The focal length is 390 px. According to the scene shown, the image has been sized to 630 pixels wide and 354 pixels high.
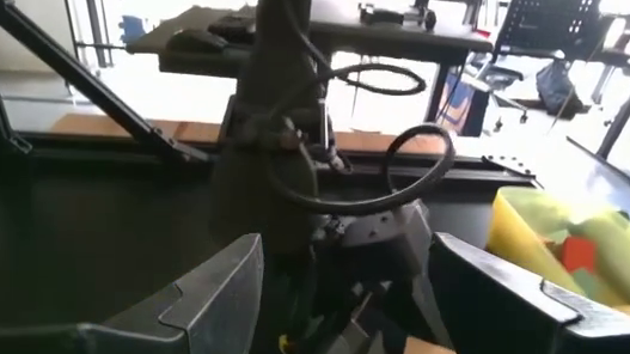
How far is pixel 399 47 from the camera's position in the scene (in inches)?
32.90

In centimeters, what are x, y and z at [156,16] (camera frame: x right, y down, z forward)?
(-116.1, -117.4, 283.5)

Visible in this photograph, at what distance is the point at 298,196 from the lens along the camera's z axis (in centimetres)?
20.9

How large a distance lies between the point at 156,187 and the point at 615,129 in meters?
3.310

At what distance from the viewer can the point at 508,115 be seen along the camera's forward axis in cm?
330.9

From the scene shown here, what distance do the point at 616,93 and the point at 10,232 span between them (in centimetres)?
390.5

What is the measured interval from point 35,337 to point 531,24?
91.70 inches

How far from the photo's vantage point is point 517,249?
39.0cm

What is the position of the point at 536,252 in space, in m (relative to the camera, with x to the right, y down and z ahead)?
(0.207, 0.071, 0.361)

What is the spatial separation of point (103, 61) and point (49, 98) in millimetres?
504

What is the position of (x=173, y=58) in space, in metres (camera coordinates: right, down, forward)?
(-0.297, -0.250, 0.817)

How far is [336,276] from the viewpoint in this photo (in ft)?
0.859

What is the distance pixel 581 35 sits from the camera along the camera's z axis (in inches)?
79.60

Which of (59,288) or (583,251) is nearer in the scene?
(59,288)

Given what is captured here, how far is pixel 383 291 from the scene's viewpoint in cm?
30.6

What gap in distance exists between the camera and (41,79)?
3.013 meters

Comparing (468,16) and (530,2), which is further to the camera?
(468,16)

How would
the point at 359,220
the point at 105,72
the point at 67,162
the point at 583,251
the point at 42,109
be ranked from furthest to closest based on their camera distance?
the point at 105,72 > the point at 42,109 > the point at 67,162 > the point at 583,251 > the point at 359,220

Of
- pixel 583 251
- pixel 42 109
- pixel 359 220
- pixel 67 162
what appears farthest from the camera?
pixel 42 109

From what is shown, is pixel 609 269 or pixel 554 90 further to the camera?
pixel 554 90

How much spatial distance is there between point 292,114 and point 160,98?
8.623ft

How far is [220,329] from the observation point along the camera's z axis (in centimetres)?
7.1

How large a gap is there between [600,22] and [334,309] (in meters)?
2.441
